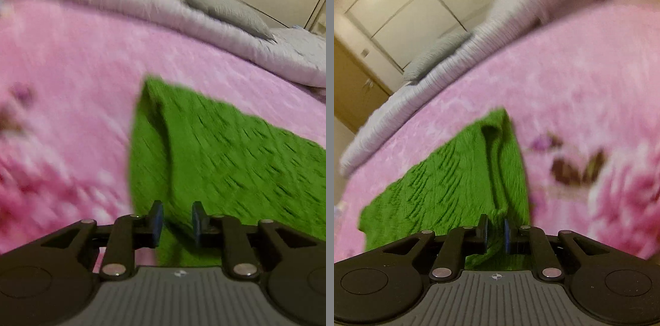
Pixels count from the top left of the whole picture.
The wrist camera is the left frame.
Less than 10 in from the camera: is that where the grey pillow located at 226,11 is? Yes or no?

No

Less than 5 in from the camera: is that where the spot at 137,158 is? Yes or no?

No

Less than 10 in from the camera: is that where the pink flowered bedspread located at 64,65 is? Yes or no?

No

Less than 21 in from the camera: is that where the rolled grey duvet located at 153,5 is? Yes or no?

No

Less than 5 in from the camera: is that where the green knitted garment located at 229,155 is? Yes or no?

No

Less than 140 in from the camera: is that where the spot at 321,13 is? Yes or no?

Yes

